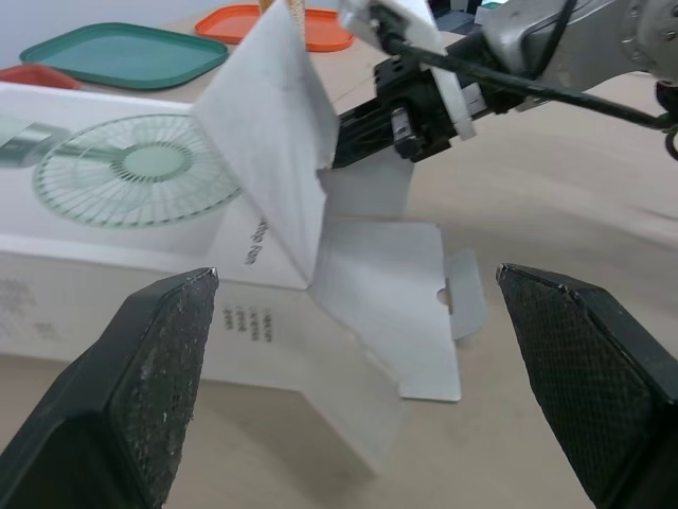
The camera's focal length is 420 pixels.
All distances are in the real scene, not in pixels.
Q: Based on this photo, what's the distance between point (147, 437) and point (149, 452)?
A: approximately 0.1 in
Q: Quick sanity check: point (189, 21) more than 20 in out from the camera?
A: yes
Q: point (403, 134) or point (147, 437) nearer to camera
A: point (147, 437)
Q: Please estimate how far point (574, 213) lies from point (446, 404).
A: approximately 8.6 in
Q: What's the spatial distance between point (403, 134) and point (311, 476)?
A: approximately 7.0 in
